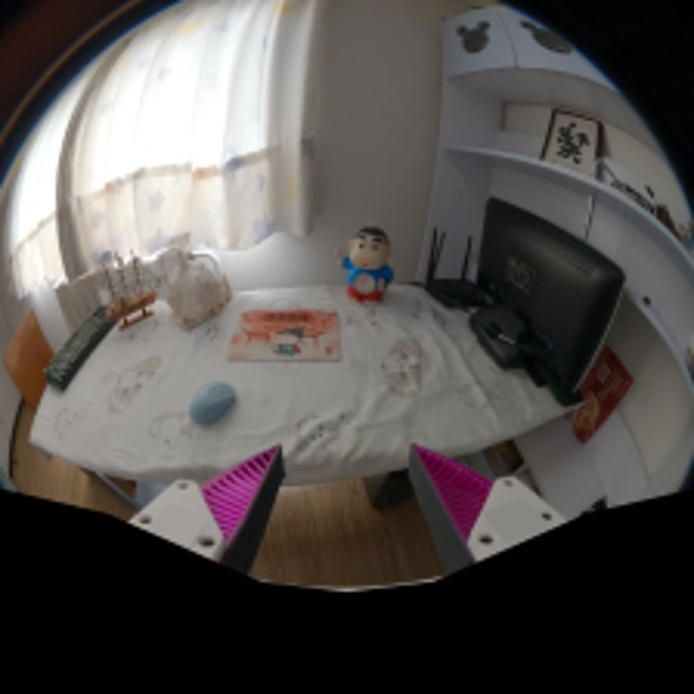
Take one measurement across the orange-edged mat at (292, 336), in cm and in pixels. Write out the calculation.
True size: about 26.1 cm
Edge pixels: (233, 336), (339, 336)
Size in the image = 339 - 233 = 106 px
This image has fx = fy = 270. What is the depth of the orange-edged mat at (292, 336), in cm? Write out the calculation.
Depth = focal length * true size / size in the image = 270 * 26.1 / 106 = 66.5 cm
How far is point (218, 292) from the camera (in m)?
0.688
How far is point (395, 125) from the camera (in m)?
0.708
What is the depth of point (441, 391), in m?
0.546
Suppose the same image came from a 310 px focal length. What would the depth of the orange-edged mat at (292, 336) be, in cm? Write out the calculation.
Depth = focal length * true size / size in the image = 310 * 26.1 / 106 = 76.3 cm
